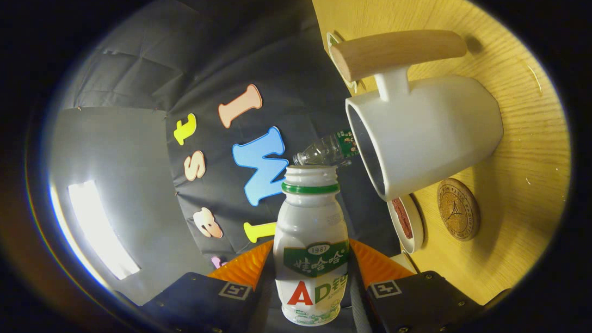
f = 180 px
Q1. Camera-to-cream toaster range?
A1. Not visible.

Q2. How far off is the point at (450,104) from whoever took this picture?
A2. 52 millimetres.

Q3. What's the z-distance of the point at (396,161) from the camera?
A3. 62 millimetres.

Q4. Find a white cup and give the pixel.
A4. (433,130)

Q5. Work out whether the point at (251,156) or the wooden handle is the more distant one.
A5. The point at (251,156).

